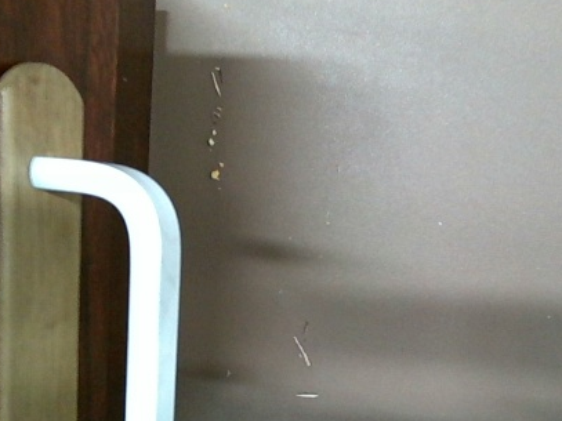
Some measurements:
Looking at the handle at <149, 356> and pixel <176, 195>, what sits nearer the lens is the handle at <149, 356>.
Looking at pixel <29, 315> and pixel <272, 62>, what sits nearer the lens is pixel <29, 315>.
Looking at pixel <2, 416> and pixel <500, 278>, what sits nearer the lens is pixel <2, 416>.
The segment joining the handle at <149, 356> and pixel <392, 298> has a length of 6.2 inches.
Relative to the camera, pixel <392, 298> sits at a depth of 10.2 inches.
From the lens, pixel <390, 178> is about 10.1 inches away.
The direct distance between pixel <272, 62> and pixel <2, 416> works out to 7.6 inches.
